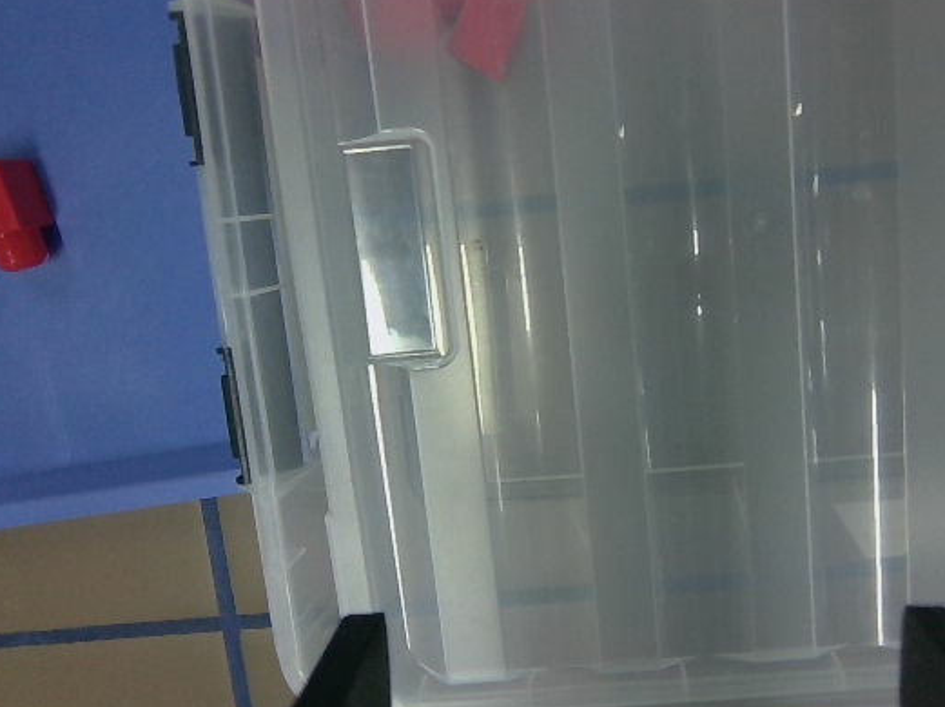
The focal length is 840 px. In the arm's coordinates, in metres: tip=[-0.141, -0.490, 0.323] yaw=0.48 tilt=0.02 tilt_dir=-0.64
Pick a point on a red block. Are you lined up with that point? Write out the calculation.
Red block: at (19, 213)
Where the gripper would land: (594, 349)
Gap right in the image ~ -0.307 m
Gap up in the image ~ 0.084 m
Image right, in the arm's axes = (cos(yaw), sin(yaw)) = (cos(0.48), sin(0.48)) = (0.887, 0.462)
Image up, in the arm's axes = (-sin(yaw), cos(yaw)) = (-0.462, 0.887)
Move = gap right * image right + gap up * image up = -0.307 * (0.887, 0.462) + 0.084 * (-0.462, 0.887) = (-0.311, -0.067) m
New position = tip + move = (-0.141, -0.490) + (-0.311, -0.067) = (-0.452, -0.557) m
Length of the move = sqrt((-0.311)**2 + (-0.067)**2) = 0.318 m
Lined up (within 0.02 m)? 0.318 >= 0.02, so no
